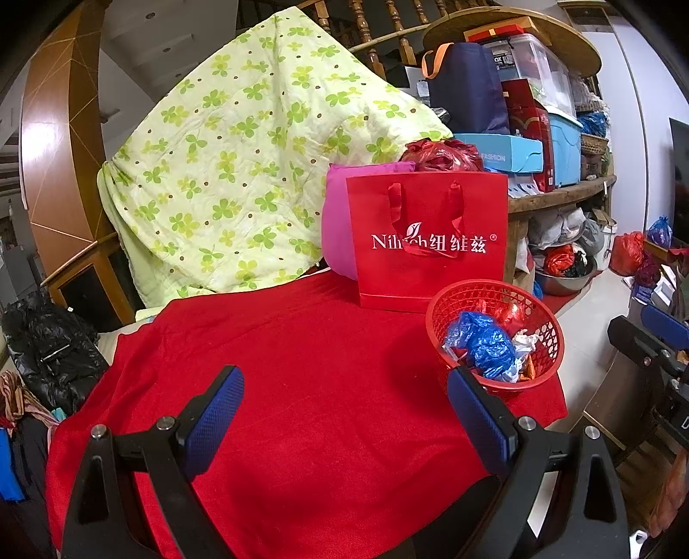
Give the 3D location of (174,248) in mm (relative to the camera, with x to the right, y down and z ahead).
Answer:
(-684, -187, 901)

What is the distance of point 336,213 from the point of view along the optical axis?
78.1cm

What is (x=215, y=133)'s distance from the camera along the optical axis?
0.892 m

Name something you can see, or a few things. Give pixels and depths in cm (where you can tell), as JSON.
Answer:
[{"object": "red mesh basket", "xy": [546, 320]}, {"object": "pink cushion", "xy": [336, 232], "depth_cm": 80.3}, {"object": "clover quilt", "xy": [241, 163], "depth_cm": 98.2}, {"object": "red cloth", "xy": [301, 365], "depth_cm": 54.8}, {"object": "blue plastic bag", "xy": [486, 344], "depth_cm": 30.2}, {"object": "red paper gift bag", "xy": [426, 241], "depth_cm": 54.0}]

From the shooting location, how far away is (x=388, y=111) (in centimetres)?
68.6

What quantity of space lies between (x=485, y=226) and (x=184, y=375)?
0.800 m

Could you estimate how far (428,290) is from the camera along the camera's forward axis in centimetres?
58.9

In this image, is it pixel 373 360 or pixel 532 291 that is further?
pixel 532 291

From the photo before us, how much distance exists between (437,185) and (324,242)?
0.498 metres

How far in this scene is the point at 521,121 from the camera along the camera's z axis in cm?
60.1

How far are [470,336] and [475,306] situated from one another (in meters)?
0.162

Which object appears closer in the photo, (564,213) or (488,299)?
(488,299)

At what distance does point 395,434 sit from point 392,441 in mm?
14

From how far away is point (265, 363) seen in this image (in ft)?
1.884

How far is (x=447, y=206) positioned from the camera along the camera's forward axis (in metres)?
0.482

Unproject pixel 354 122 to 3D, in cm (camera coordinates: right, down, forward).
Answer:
(3.2, -56.1, 72.7)

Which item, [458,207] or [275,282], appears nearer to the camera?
[458,207]

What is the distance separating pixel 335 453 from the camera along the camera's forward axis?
0.357 m
